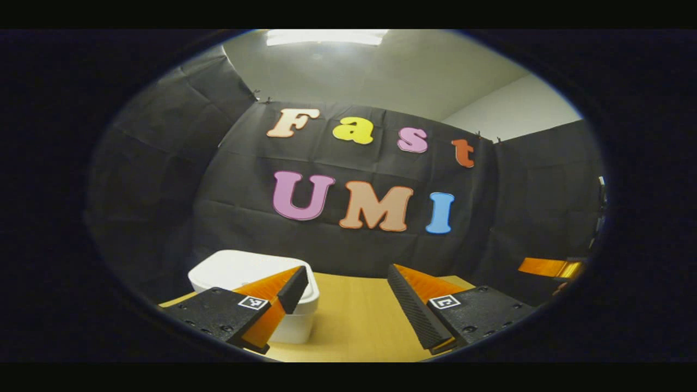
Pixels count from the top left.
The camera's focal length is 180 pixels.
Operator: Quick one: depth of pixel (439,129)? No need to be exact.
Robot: roughly 35 in
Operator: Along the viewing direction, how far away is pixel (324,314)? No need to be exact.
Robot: roughly 19 in
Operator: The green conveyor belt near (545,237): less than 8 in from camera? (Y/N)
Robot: not in view
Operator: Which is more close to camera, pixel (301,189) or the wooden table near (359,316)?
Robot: the wooden table near (359,316)
